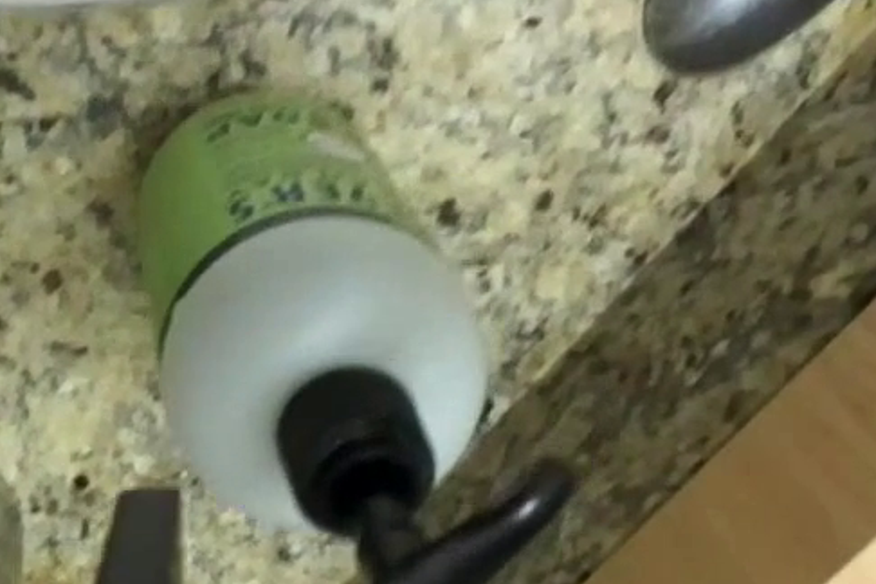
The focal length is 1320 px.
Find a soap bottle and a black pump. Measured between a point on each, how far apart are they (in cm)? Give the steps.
Soap bottle: pixel (323, 350), depth ~ 24.4 cm
Black pump: pixel (354, 449), depth ~ 23.2 cm
Offset in the image plane ~ 1.8 cm
Depth offset = 24.4 - 23.2 = 1.2 cm
Distance = sqrt(offset in the image plane**2 + depth offset**2) = sqrt(1.8**2 + 1.2**2) = 2.2 cm
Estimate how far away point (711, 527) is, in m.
0.313
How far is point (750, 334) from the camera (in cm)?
33.9
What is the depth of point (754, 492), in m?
0.308
